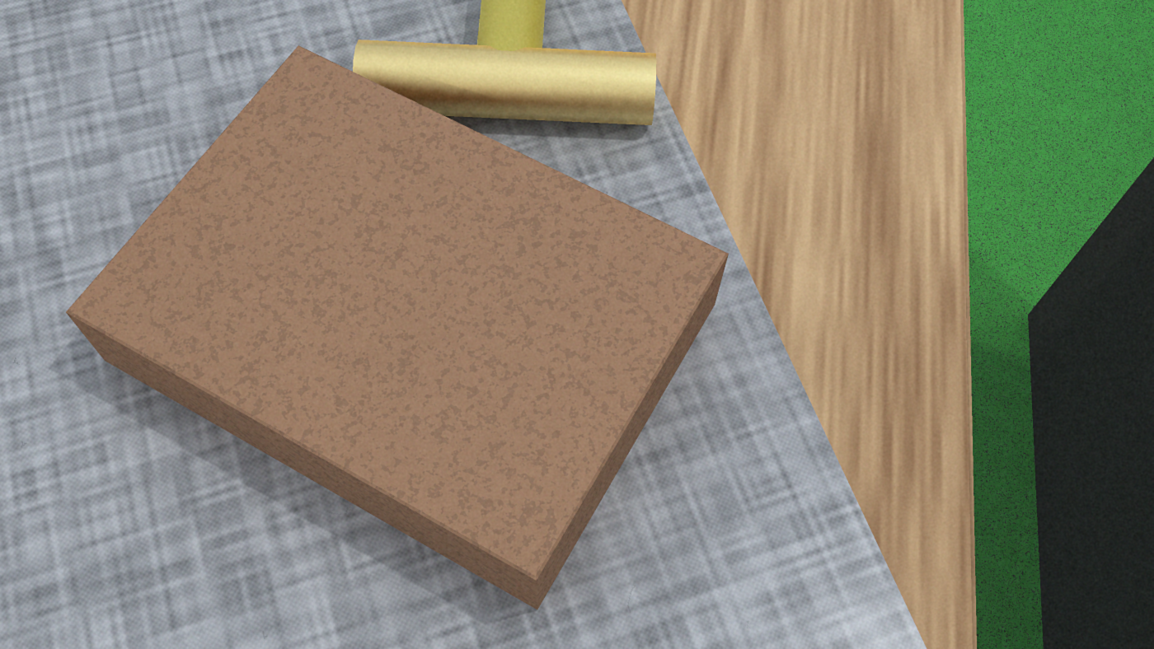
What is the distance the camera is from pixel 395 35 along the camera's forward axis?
0.461m

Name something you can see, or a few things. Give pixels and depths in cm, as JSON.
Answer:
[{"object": "hammer", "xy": [514, 72], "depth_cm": 42.2}]

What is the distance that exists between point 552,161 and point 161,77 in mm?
156

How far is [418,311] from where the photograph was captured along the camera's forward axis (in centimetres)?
36.4

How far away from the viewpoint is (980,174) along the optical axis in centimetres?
142.2

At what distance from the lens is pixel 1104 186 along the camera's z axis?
1418 mm

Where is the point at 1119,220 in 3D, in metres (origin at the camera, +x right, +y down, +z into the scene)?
(0.520, -0.100, 1.114)

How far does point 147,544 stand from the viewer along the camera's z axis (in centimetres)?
36.6

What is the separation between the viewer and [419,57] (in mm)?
423

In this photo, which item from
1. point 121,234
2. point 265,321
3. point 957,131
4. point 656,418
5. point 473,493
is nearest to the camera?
point 473,493

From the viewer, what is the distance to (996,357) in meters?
1.310

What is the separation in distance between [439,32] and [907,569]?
0.268m

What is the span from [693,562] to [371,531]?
0.337ft

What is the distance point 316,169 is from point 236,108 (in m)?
0.077

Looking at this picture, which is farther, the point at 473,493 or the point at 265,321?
the point at 265,321

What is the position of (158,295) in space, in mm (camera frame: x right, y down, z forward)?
(-131, -9, 364)

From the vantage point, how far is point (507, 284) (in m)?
0.369

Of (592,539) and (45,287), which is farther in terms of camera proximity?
(45,287)
